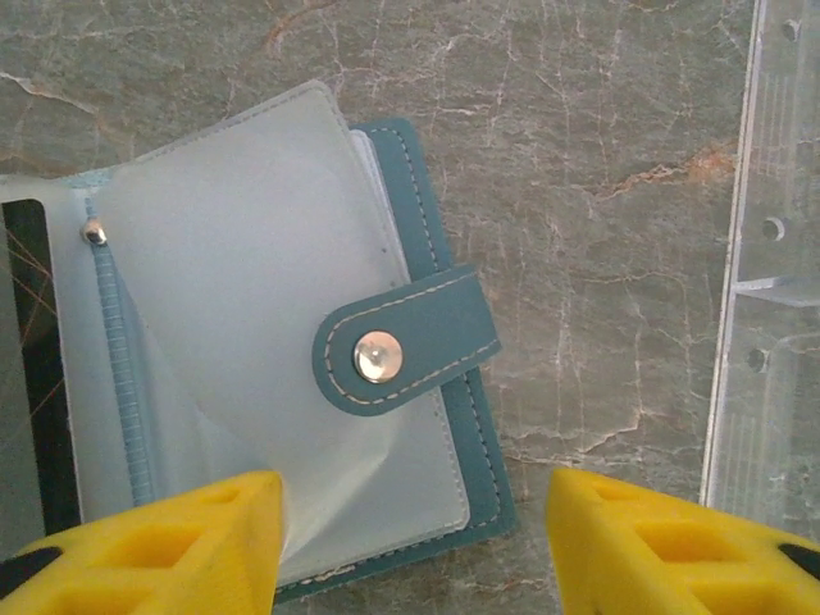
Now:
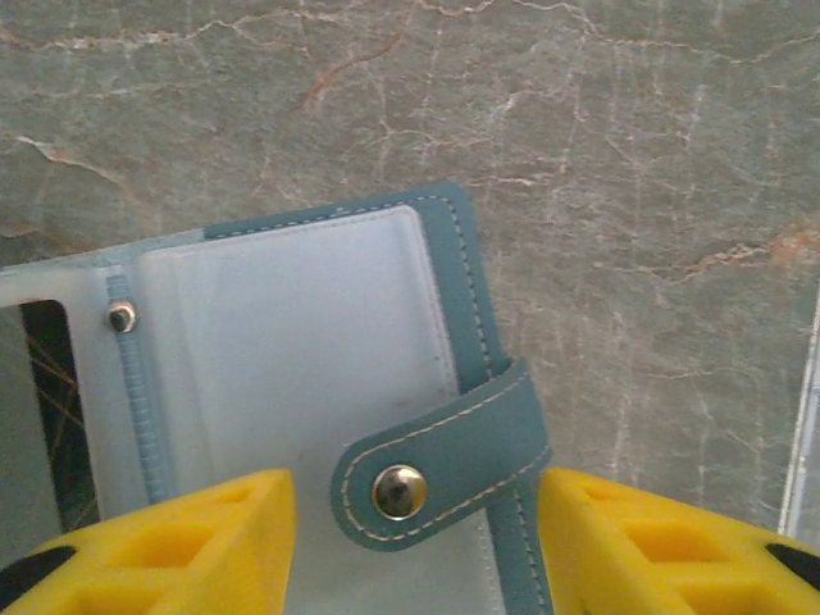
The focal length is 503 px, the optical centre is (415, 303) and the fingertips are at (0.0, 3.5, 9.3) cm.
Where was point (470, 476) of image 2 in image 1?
[435, 351]
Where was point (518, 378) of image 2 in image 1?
[467, 274]
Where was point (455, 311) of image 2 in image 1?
[405, 218]
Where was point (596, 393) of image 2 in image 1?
[538, 297]
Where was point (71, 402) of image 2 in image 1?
[44, 291]
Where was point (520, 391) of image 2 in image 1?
[470, 284]
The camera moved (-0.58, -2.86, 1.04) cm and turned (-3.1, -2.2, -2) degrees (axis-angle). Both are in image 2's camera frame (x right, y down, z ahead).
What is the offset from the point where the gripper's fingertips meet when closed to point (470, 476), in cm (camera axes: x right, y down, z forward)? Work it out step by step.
Same point in image 1: (435, 351)
Lens distortion: small
Without the rotation = (435, 351) rotated by (3.1, 2.2, 2) degrees = (453, 325)
Shift in y = 325 - 476 = -151 px
Pixels from centre = 325 - 303 = 22 px
Depth = (focal length * move down - pixels from centre * move ahead) / shift = (503 * (-2.86) - 22 * 1.04) / (-151) = (-1438.58 - 22.88) / (-151) = -1461.46 / (-151) = 9.7 cm
Right of the camera = (x - centre x) * depth / focal length = (470 - 415) * 9.7 / 503 = 1.1 cm
Down from the camera = (y - centre y) * depth / focal length = (476 - 303) * 9.7 / 503 = 3.3 cm
From the fingertips = (right, down, depth) - fingertips = (1.1, 3.3, 9.7) - (0.0, 3.5, 9.3) = (1.1, -0.2, 0.4) cm
If I closed now, would that point be between the fingertips? yes
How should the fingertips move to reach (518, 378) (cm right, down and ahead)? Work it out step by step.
Same point in image 1: (467, 274)
Lens distortion: small
Without the rotation = (467, 274) rotated by (3.1, 2.2, 2) degrees = (488, 249)
Shift in y = 249 - 378 = -129 px
Pixels from centre = 249 - 303 = -54 px
Depth = (focal length * move down - pixels from centre * move ahead) / shift = (503 * (-2.86) - (-54) * 1.04) / (-129) = (-1438.58 - (-56.16)) / (-129) = -1382.42 / (-129) = 10.7 cm
Right of the camera = (x - centre x) * depth / focal length = (518 - 415) * 10.7 / 503 = 2.2 cm
Down from the camera = (y - centre y) * depth / focal length = (378 - 303) * 10.7 / 503 = 1.6 cm
From the fingertips = (right, down, depth) - fingertips = (2.2, 1.6, 10.7) - (0.0, 3.5, 9.3) = (2.2, -1.9, 1.4) cm
If I closed now, would that point be between the fingertips? no
